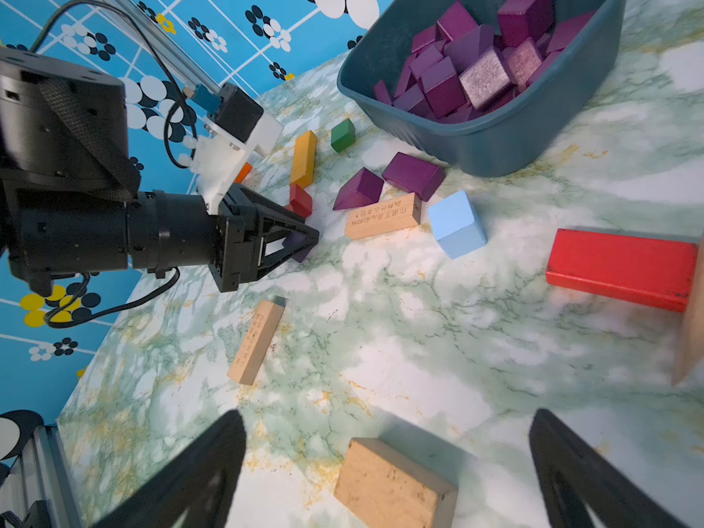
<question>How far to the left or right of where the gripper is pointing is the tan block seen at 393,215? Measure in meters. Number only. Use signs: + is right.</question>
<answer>0.011</answer>
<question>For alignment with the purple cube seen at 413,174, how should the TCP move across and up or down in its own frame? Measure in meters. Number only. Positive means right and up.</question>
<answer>(0.029, 0.032)</answer>
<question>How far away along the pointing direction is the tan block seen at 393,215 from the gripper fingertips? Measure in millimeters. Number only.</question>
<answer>183</answer>
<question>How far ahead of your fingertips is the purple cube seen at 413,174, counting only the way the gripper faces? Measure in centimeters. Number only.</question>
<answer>20.6</answer>
